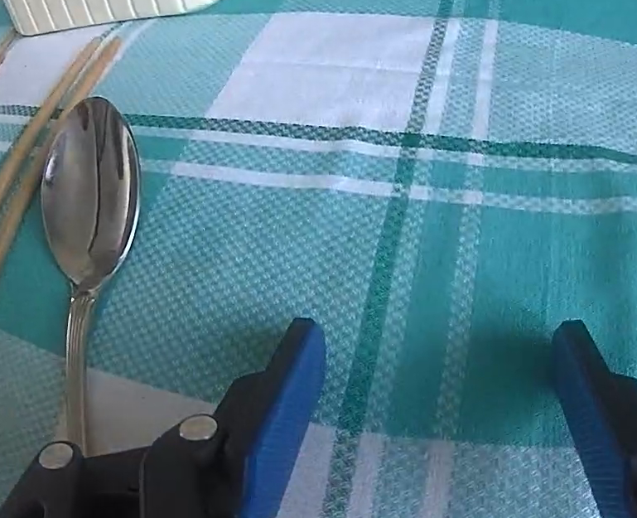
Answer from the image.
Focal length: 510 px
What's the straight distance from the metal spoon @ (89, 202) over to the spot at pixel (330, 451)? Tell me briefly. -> Roughly 4.0 inches.
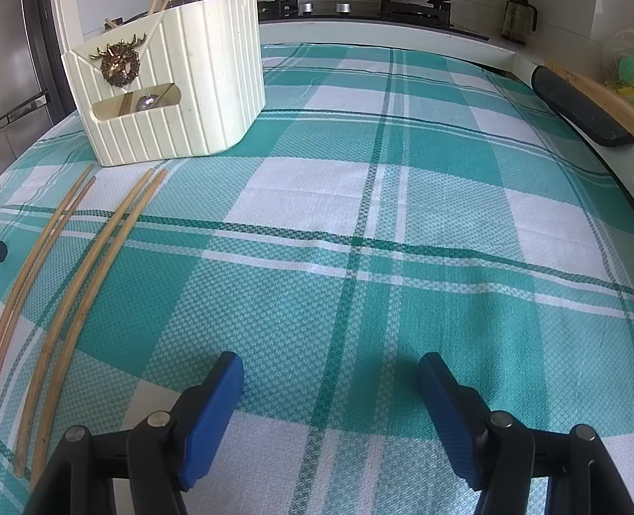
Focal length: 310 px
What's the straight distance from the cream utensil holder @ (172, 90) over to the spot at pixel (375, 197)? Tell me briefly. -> Roughly 6.5 inches.
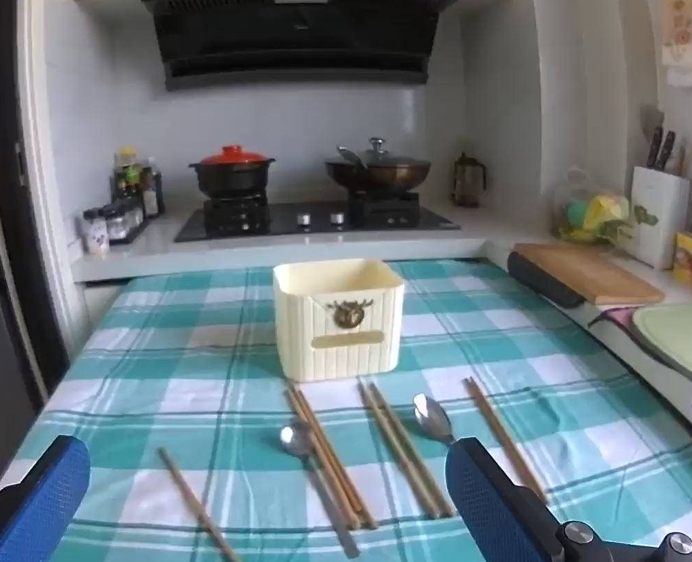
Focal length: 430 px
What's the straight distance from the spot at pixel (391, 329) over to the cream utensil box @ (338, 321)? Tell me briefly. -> Roughly 2.9 inches.
